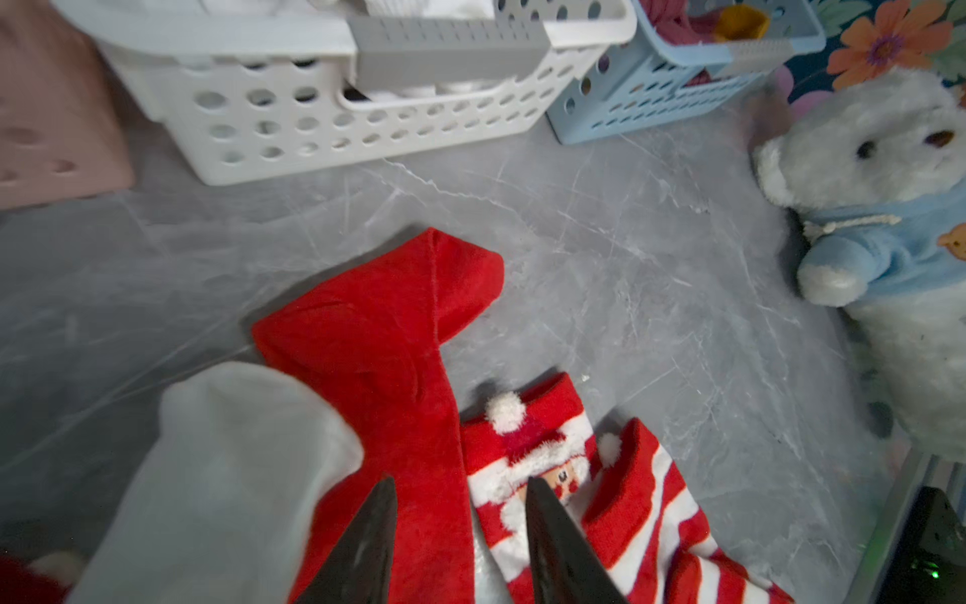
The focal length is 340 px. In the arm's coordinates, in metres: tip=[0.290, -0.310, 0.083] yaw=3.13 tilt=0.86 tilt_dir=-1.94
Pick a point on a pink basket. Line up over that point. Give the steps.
Pink basket: at (82, 149)
Where the gripper would land: (416, 470)
Error right in the image ≈ -0.124 m
Error up in the image ≈ 0.101 m
Image right, in the arm's axes = (cos(yaw), sin(yaw)) = (cos(3.13), sin(3.13)) = (-1.000, 0.012)
Image up, in the arm's axes = (-sin(yaw), cos(yaw)) = (-0.012, -1.000)
Move = error right × image right + error up × image up = -0.124 × (-1.000, 0.012) + 0.101 × (-0.012, -1.000) = (0.123, -0.102) m
New position = tip + move = (0.290, -0.310) + (0.123, -0.102) = (0.413, -0.412) m
Length of the move = √(0.123² + (-0.102)²) = 0.160 m
Already lined up (within 0.02 m)? 0.160 ≥ 0.02, so no
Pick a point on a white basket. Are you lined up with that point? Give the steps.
White basket: at (263, 120)
Where the gripper would land: (416, 470)
Error right in the image ≈ -0.071 m
Error up in the image ≈ 0.118 m
Image right, in the arm's axes = (cos(yaw), sin(yaw)) = (cos(3.13), sin(3.13)) = (-1.000, 0.012)
Image up, in the arm's axes = (-sin(yaw), cos(yaw)) = (-0.012, -1.000)
Move = error right × image right + error up × image up = -0.071 × (-1.000, 0.012) + 0.118 × (-0.012, -1.000) = (0.070, -0.119) m
New position = tip + move = (0.290, -0.310) + (0.070, -0.119) = (0.360, -0.429) m
Length of the move = √(0.070² + (-0.119)²) = 0.138 m
Lined up (within 0.02 m)? 0.138 ≥ 0.02, so no
